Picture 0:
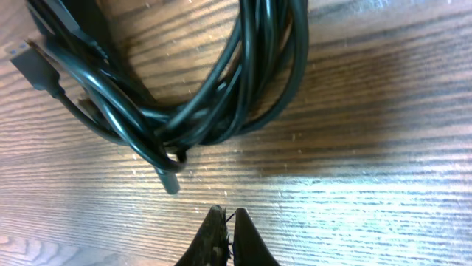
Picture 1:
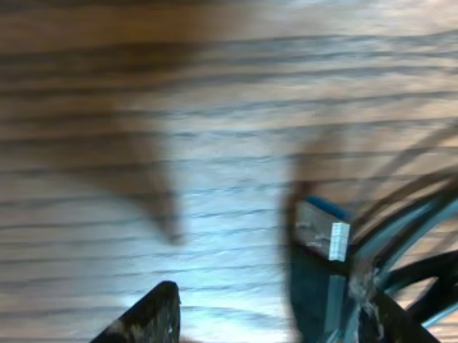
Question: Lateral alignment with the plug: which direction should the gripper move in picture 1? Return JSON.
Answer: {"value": "right"}

